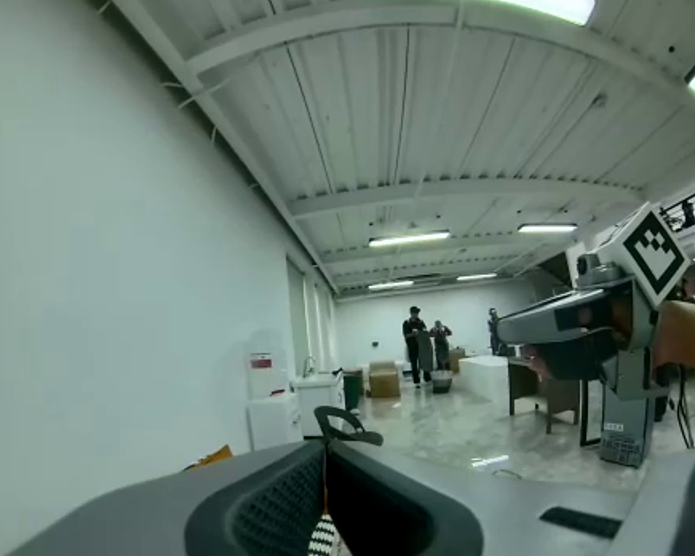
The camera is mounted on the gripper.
Operator: Not the pixel distance, the real one: how far is the spot at pixel <115, 408> from the spot at pixel <219, 211>? In feet, please. Tell me briefly.
Robot: roughly 4.9 feet
Operator: Can you tell how far the spot at pixel <127, 297> is from the camera? In feet, please. Tell me briefly.
Robot: I'd say 2.6 feet.
Operator: What's the camera depth reading for the spot at pixel <208, 142>? In feet, please. Tell me briefly.
Robot: The camera is 5.4 feet from the spot at pixel <208, 142>.
